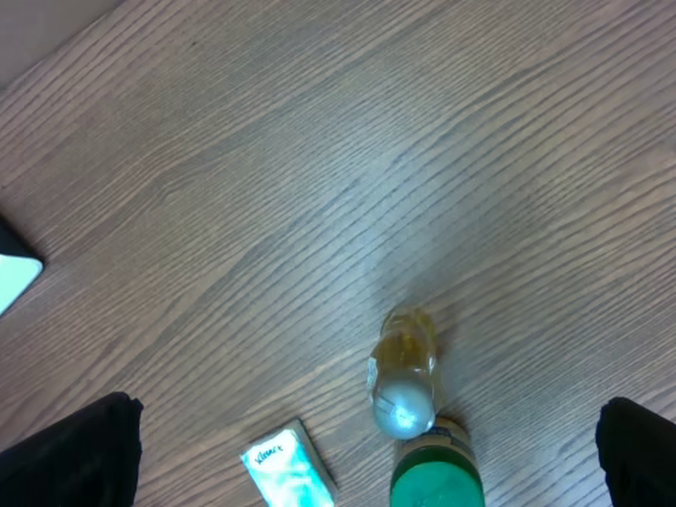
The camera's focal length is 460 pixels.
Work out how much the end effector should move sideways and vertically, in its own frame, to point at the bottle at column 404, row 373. Right by 0.012 metres, down by 0.083 metres.
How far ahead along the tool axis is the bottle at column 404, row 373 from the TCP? 0.115 metres.
